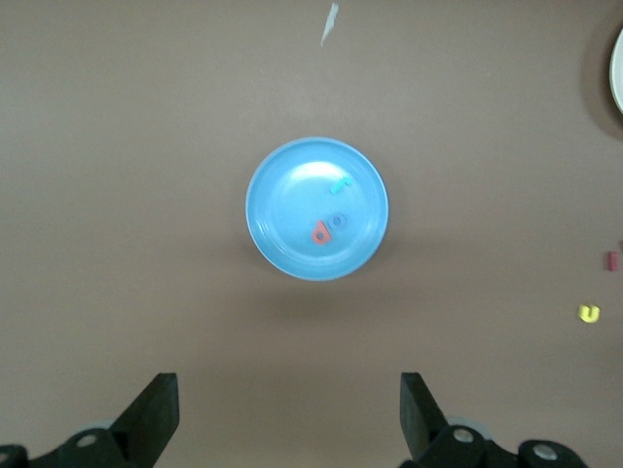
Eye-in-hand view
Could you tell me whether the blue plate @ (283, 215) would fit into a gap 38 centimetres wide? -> yes
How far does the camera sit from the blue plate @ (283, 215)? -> It's roughly 54.5 centimetres from the lens.
